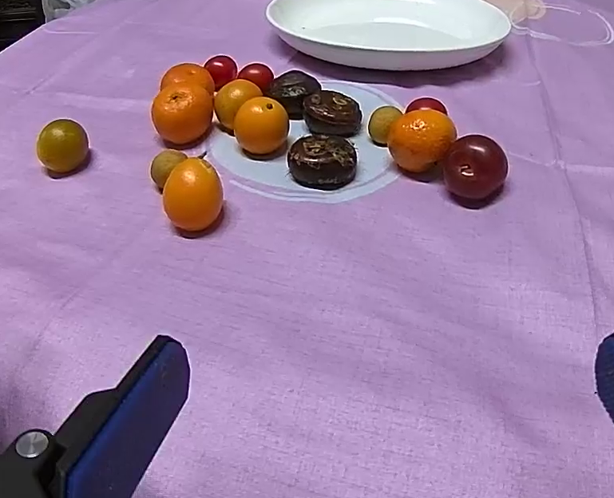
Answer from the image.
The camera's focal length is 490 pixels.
Query: Which one is farther, camera-wise: point (x=536, y=435) or point (x=296, y=176)?
A) point (x=296, y=176)
B) point (x=536, y=435)
Result: A)
Query: Can you see whether point (x=373, y=135) or point (x=271, y=80) is farther from the camera?
A) point (x=373, y=135)
B) point (x=271, y=80)
Result: B)
Query: Between point (x=482, y=68) and point (x=295, y=387), which is further from where the shot was taken?
A) point (x=295, y=387)
B) point (x=482, y=68)
Result: B)
Query: the depth at point (x=172, y=369)?
A) 2.3 cm
B) 10.9 cm
C) 1.0 cm
D) 5.0 cm
Result: B)
Query: Taking depth into account, what's the distance between point (x=271, y=80) and point (x=172, y=369)?
A) 31.2 cm
B) 17.4 cm
Result: A)
